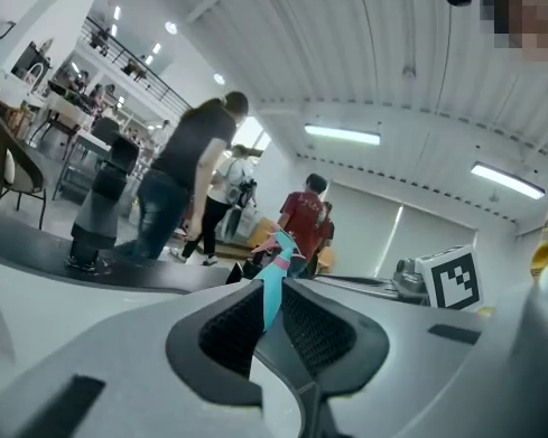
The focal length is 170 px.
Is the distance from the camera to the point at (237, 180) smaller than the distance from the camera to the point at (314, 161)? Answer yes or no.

yes

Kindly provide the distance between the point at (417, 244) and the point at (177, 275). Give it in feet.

13.4 ft

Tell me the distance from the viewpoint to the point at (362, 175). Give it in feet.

11.6 ft

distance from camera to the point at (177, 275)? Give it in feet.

1.2 ft

